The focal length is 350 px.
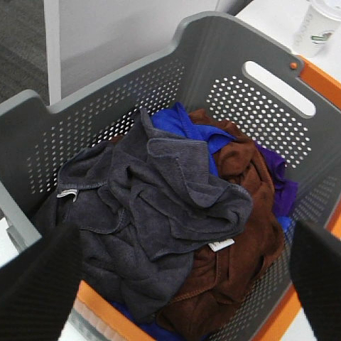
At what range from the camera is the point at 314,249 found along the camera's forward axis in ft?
0.334

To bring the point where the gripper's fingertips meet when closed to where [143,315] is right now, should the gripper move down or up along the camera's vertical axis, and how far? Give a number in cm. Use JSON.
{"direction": "down", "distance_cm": 11.2}

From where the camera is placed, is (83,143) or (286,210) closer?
(83,143)

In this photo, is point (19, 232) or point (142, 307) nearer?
point (19, 232)

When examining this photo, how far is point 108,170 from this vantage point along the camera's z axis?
1.270 ft

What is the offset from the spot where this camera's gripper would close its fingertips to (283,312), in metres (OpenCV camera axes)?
(0.071, 0.069, 0.117)

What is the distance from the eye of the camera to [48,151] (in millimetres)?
370

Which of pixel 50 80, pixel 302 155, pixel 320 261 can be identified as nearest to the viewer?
pixel 320 261

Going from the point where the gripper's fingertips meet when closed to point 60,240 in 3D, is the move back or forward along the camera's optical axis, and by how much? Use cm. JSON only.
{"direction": "back", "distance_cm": 1.9}

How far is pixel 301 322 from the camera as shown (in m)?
0.442

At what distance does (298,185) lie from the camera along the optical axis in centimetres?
51.2

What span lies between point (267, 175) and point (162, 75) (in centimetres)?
19.2

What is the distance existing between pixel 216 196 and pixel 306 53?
582mm

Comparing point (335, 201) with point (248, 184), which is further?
point (248, 184)

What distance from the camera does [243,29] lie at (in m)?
0.449

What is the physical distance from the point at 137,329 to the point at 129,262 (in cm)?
14.6

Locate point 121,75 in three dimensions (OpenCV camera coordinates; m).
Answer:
(-0.055, -0.106, 0.389)

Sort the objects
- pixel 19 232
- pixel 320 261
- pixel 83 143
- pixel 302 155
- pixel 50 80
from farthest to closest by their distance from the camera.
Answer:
pixel 50 80, pixel 302 155, pixel 83 143, pixel 19 232, pixel 320 261

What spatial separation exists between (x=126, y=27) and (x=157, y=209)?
1.052 feet

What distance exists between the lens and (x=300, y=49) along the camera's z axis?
80.0 centimetres

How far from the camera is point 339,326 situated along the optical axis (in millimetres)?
89

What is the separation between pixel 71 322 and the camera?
0.372m

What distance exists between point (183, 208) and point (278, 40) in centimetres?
61.2

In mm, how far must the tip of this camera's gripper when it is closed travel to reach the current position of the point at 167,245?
250

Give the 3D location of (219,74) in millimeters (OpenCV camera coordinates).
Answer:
(71, -142, 507)

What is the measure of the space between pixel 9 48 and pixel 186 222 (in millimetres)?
1531

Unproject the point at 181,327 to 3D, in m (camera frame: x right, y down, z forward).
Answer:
(0.011, 0.150, 0.346)
